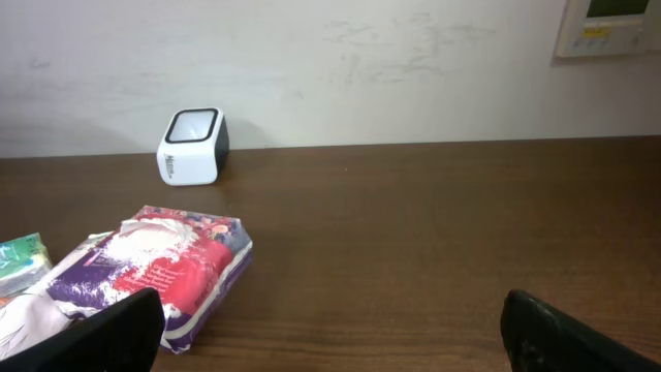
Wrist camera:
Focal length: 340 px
The scanner at (191, 145) lies at roughly 508 mm from the camera.
Point (170, 193) and point (432, 282) differ in depth, and the closer of them is point (432, 282).
The camera is separated from point (594, 73) by 557 mm.
Measured point to point, the scanner at (191, 145) and point (170, 193) are 81 mm apart.
The depth of point (303, 150) is 625 mm.
